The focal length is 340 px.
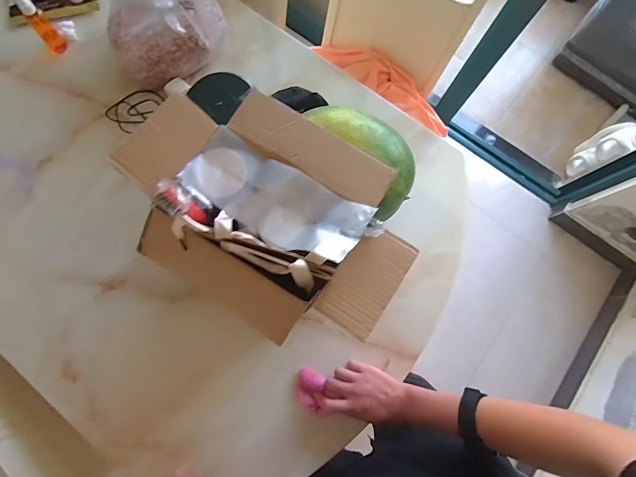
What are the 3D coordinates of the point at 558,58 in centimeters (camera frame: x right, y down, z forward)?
(125.5, -95.0, 184.6)

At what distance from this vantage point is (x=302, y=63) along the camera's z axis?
74.0 centimetres

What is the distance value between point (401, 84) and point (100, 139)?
2.691 ft

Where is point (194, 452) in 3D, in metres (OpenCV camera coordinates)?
(-0.209, 0.359, 0.566)

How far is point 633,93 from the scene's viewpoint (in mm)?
1809

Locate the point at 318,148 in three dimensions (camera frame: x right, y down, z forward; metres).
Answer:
(-0.001, -0.131, 0.490)

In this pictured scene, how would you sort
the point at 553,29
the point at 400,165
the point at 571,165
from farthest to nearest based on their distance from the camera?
the point at 553,29
the point at 571,165
the point at 400,165

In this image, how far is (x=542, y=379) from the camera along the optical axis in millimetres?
1407

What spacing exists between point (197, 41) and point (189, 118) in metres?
0.270

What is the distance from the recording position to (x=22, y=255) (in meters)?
0.569

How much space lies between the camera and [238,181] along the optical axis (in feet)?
1.574

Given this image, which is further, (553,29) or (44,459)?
(553,29)

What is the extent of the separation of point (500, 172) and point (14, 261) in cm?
180.5

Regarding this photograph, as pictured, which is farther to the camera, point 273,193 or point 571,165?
point 571,165

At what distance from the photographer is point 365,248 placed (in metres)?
0.461

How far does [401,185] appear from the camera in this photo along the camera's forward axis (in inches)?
20.92

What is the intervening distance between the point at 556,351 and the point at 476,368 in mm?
360

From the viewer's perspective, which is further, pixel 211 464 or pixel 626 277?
pixel 626 277

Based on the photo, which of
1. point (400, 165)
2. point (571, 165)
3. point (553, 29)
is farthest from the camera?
point (553, 29)

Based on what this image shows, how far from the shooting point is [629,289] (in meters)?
1.490

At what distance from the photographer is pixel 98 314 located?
58.5 cm

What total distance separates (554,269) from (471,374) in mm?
619

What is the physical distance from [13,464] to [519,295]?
1682 mm
